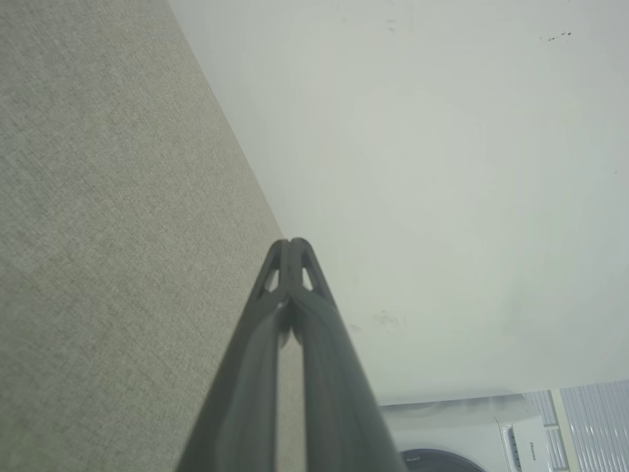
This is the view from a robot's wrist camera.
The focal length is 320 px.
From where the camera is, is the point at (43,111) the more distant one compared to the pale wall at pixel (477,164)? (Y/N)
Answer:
N
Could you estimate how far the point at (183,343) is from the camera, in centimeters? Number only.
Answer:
21.9
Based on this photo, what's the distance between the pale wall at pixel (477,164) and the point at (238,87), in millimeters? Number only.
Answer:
485
